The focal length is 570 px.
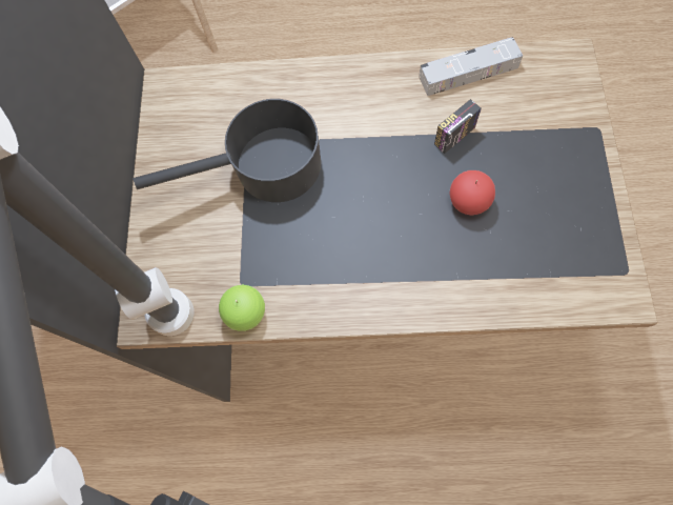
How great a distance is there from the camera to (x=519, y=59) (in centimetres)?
112.7

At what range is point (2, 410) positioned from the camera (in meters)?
0.521

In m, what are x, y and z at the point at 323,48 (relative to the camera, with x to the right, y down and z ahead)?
(-0.054, -0.826, 2.310)

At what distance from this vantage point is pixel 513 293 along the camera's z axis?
39.27 inches

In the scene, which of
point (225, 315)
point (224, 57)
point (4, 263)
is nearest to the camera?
point (4, 263)

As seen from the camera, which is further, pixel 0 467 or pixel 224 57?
pixel 224 57

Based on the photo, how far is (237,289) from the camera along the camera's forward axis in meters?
0.957

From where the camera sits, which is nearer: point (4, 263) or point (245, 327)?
point (4, 263)

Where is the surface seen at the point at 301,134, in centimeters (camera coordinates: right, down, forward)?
(-7.0, -23.4, 112.6)

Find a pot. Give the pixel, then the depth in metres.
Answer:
(262,153), 1.117 metres

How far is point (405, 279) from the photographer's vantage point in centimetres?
101.6

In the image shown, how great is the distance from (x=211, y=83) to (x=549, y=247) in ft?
2.448

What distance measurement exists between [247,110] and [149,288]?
0.393 metres

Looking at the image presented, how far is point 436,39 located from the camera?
2.294m

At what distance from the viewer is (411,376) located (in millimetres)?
1845

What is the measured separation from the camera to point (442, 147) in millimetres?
1088

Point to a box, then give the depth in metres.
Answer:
(470,66), 1.116 metres

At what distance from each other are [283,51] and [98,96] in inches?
56.83

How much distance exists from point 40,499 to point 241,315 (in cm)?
44.7
